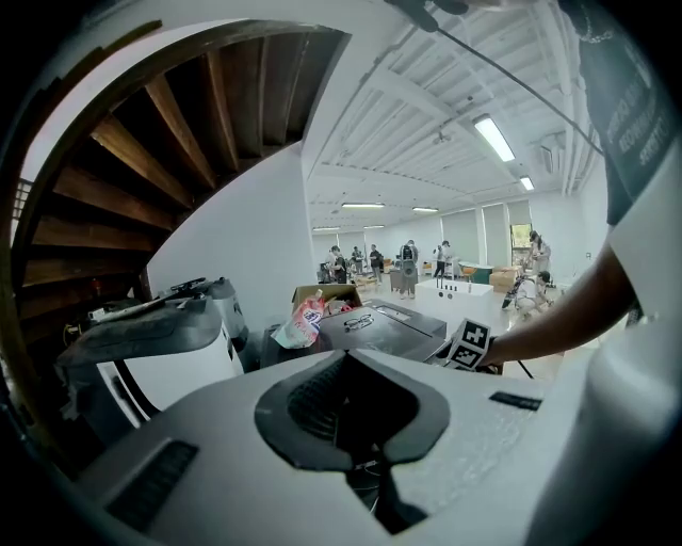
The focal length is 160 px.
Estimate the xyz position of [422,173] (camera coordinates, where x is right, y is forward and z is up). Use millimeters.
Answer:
(1606, 2803, 2049)

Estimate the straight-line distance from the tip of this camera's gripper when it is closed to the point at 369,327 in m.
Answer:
0.613

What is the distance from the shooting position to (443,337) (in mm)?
1125

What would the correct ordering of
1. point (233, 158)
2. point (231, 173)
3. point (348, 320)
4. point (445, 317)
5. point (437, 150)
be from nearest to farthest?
point (348, 320) < point (233, 158) < point (231, 173) < point (437, 150) < point (445, 317)

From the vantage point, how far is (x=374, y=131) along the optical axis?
5.236 feet

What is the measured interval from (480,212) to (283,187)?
5.843 m

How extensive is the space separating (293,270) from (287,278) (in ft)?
0.380

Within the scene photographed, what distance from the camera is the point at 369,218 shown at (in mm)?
5010

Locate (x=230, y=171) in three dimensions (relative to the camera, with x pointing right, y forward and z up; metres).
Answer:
(-1.112, 1.222, 0.996)

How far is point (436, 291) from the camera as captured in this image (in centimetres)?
300.4

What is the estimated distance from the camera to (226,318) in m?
0.968

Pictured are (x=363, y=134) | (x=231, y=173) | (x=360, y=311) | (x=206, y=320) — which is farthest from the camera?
(x=363, y=134)

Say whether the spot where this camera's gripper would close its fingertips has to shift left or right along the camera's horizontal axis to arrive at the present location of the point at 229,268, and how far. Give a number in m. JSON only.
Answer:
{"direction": "left", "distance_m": 1.136}

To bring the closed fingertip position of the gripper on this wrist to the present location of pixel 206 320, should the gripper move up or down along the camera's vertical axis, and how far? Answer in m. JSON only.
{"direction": "down", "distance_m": 0.112}

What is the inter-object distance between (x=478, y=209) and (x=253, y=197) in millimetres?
6181

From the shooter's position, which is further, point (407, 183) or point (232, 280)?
point (407, 183)

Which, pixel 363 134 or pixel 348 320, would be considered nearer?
pixel 348 320

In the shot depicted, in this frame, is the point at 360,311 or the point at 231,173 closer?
the point at 360,311

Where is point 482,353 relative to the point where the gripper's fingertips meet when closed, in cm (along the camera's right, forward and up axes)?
(27.0, 13.4, -11.0)

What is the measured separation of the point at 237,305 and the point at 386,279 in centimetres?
521.3

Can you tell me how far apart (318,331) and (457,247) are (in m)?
5.896

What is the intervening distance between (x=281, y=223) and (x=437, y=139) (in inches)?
75.40

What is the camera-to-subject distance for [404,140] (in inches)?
69.66

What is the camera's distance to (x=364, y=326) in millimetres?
692

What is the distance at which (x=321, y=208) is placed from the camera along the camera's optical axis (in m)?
4.410

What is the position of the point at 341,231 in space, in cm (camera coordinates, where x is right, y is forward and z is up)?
(-9.6, 537.0, 139.4)

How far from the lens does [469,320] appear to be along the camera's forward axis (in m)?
0.300
